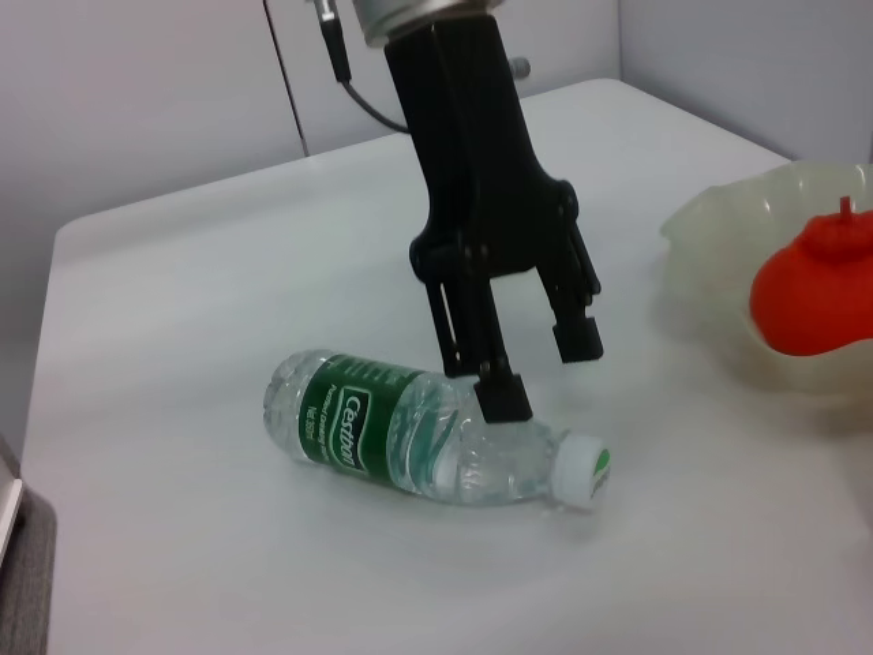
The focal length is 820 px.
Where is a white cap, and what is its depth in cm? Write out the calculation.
Pixel: (583, 463)
Edges: (572, 505), (589, 437)
Size in pixels = √((589 − 572)² + (505 − 437)²) = 70 px
Real size ≈ 3.1 cm
Depth = focal length × real size ÷ size in pixels = 820 × 3.1 ÷ 70 = 36.3 cm
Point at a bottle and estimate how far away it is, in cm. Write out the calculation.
Pixel: (404, 429)
Edges: (269, 387), (604, 485)
Size in pixels = √((604 − 269)² + (485 − 387)²) = 349 px
Real size ≈ 18.1 cm
Depth = focal length × real size ÷ size in pixels = 820 × 18.1 ÷ 349 = 42.5 cm
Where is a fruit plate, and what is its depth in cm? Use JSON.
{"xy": [731, 228], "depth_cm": 52.5}
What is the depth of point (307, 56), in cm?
83.3
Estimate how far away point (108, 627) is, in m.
0.383
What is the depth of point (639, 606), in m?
0.347
